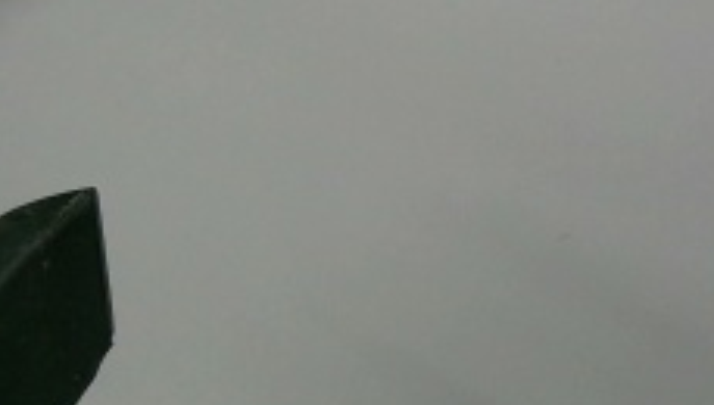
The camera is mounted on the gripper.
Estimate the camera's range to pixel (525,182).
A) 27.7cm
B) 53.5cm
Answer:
A)
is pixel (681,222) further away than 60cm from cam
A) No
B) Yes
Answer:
A)
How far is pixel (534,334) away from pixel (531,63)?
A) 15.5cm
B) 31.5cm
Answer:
A)
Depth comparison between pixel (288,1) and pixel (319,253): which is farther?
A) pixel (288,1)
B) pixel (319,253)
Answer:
A)
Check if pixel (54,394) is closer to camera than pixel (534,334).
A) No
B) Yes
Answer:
B)
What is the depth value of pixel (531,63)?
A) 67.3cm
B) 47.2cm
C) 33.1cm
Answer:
C)
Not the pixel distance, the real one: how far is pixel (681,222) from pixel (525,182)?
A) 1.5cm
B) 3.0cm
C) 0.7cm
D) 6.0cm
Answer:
D)
